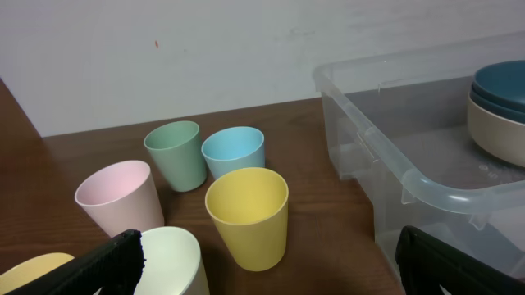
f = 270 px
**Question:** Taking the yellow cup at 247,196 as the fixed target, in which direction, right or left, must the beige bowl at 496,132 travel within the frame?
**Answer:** Left.

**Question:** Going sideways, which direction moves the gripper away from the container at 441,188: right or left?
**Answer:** Left.

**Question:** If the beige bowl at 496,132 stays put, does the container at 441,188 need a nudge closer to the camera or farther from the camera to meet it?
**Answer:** Farther.

